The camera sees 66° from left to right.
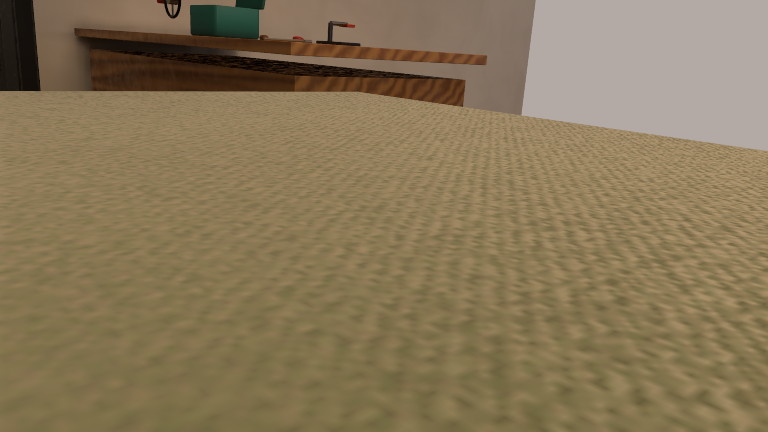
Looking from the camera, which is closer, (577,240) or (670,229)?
(577,240)

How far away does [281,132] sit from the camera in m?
0.427

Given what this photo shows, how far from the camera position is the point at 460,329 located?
0.457 feet

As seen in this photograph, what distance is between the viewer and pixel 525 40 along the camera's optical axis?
12.334 ft

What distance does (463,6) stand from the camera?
3296 mm

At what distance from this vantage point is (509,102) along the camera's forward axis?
3800 mm

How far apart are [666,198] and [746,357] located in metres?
0.175

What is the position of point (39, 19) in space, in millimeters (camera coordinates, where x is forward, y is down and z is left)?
(1937, -637, 1117)

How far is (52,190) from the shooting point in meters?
0.235

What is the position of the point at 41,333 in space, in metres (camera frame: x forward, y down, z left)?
(0.125, 0.025, 0.072)

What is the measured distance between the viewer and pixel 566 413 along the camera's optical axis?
0.109m

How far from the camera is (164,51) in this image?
2237mm

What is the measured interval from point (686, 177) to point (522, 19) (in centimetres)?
360.0

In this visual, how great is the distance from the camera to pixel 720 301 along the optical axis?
16.7 cm

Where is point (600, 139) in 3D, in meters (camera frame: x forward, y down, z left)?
(0.509, -0.065, -0.185)

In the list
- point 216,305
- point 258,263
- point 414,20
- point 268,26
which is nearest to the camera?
point 216,305

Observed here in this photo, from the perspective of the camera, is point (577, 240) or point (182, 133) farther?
point (182, 133)

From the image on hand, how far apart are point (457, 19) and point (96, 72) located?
6.449ft

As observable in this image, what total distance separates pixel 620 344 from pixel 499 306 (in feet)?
0.099

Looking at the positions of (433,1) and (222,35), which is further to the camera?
(433,1)

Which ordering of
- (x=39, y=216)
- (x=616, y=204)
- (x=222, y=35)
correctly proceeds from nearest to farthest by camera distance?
(x=39, y=216) → (x=616, y=204) → (x=222, y=35)

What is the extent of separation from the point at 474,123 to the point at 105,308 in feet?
1.531

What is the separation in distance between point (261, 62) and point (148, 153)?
159.3 centimetres
